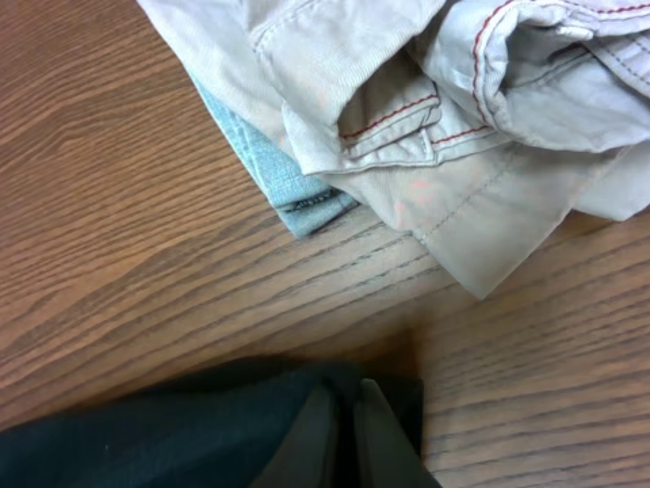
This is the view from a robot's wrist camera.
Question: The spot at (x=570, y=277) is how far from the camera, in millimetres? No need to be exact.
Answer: 194 mm

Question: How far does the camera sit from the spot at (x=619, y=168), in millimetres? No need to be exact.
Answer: 131 mm

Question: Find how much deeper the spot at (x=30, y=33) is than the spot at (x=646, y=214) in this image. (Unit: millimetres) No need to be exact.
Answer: 88 mm

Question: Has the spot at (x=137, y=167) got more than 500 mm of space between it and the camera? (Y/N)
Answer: N

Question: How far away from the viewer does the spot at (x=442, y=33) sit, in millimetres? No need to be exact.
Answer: 114 mm

